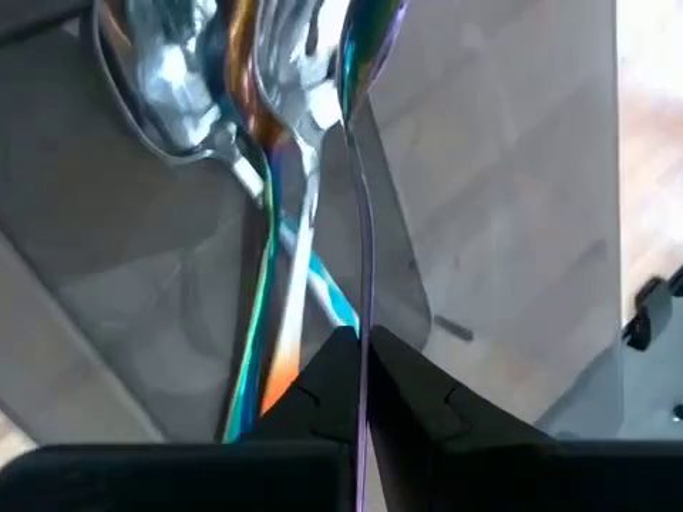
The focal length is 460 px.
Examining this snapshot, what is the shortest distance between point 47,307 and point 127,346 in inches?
1.03

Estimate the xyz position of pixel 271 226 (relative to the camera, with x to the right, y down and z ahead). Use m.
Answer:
(-0.023, -0.009, 0.149)

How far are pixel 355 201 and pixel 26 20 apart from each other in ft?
0.362

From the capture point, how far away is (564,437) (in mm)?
325

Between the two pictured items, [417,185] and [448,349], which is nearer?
[417,185]

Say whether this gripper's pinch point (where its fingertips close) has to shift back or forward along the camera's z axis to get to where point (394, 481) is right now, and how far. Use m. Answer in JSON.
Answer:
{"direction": "back", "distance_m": 0.032}

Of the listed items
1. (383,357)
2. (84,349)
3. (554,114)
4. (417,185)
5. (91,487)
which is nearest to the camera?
(91,487)

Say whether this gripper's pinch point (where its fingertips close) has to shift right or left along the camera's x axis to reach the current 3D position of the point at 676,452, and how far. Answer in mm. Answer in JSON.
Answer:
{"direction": "right", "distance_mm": 22}

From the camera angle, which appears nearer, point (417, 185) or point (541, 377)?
point (417, 185)

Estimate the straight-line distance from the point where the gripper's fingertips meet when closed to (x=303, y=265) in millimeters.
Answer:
46

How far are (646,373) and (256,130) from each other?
2.942 m

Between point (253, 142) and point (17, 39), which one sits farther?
point (253, 142)

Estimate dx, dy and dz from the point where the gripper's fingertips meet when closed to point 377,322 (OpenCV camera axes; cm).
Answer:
(1.2, 0.8, 8.6)

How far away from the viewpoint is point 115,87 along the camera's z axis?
0.119 metres

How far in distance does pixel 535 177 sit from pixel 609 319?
5.59 inches

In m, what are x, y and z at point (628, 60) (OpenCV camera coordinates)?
(0.143, -0.098, 0.238)

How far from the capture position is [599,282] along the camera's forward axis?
0.289 metres

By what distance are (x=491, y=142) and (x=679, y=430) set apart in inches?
143.30

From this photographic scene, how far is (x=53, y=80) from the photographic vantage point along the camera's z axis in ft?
0.367

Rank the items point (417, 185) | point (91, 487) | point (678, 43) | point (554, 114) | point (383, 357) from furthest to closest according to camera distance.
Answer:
point (678, 43)
point (554, 114)
point (417, 185)
point (383, 357)
point (91, 487)

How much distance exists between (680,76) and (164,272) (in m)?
0.296

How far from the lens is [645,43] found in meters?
0.242

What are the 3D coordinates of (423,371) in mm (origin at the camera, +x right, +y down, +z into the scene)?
(14, 20, 80)

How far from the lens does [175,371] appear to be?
153mm

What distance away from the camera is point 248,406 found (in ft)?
0.545

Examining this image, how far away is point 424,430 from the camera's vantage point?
2.46 inches

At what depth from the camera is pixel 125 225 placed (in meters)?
0.131
